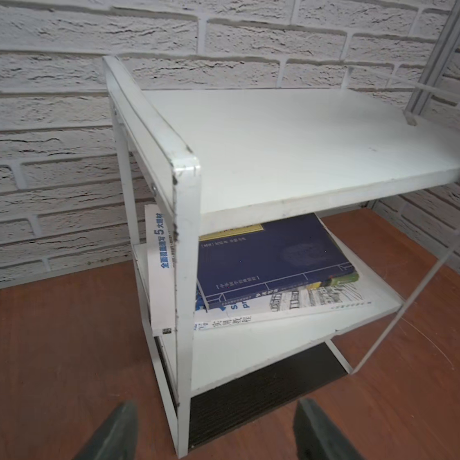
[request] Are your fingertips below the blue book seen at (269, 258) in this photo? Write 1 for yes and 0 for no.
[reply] 1
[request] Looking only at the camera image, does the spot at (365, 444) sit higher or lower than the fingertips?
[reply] lower
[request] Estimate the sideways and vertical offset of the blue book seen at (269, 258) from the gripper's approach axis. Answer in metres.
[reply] 0.059 to the right, 0.063 down
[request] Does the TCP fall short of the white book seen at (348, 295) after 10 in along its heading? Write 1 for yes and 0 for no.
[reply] 0
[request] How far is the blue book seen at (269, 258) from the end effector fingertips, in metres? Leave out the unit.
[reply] 0.235
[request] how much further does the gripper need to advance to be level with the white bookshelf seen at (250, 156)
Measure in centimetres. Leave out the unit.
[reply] 11.6
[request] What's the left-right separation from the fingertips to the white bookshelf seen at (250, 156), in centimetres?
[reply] 2.0 to the right
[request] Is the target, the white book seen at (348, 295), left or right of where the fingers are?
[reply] right
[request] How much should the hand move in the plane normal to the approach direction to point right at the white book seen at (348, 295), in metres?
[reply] 0.151 to the right, 0.101 down
